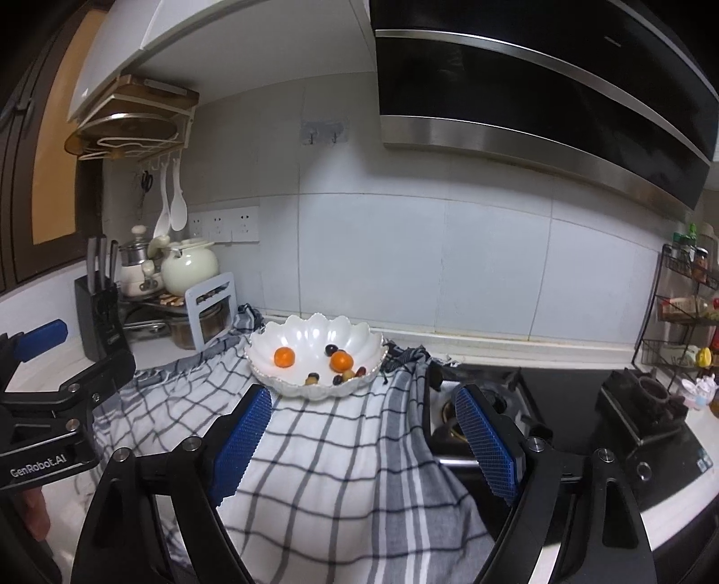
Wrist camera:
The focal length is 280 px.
Q1. Which is the more distant of the spot at pixel (424, 218) and the spot at pixel (296, 460)? Return JSON.
A1. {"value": "spot at pixel (424, 218)"}

Q2. From this vantage point, how far off is the spot at pixel (406, 152)? Answer in mm. No need to be exact. Return JSON.
A2. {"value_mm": 523}

Q3. Please give distance of the spot at pixel (296, 460) from the spot at pixel (389, 411). Answer in mm. No need to be exact. Return JSON.
A3. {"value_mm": 172}

Q4. Give me the range from the camera to the spot at pixel (509, 257). Answer in mm. No need to be exact. Return JSON.
A4. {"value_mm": 560}

Q5. How much further away from here is the spot at pixel (372, 179) than the spot at pixel (389, 411)? Answer in mm. No need to be exact. Return JSON.
A5. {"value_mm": 122}

Q6. The spot at pixel (285, 193) closer than 1000 millimetres to the lens? Return JSON.
A6. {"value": true}

